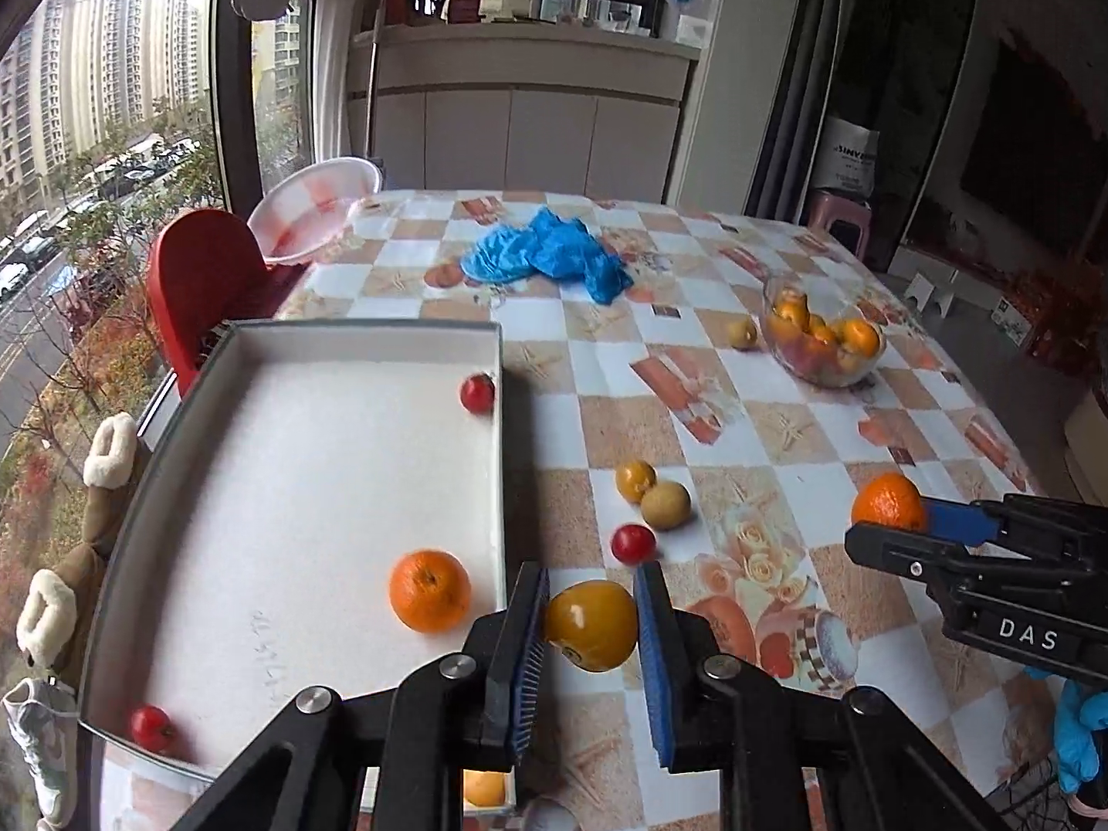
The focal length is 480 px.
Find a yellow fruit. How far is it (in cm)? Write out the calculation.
Location: (665, 506)
Edge pixels: (651, 488), (681, 524)
Size in pixels = sqrt((681 - 651)^2 + (524 - 488)^2) = 47 px
Physical size: about 2.6 cm
Distance from the camera = focal length * physical size / size in pixels = 480 * 2.6 / 47 = 26.6 cm
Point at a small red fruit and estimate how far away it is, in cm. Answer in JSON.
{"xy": [631, 544], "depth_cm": 23.3}
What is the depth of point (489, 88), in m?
1.17
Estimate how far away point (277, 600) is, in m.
0.19
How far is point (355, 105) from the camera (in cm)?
110.3
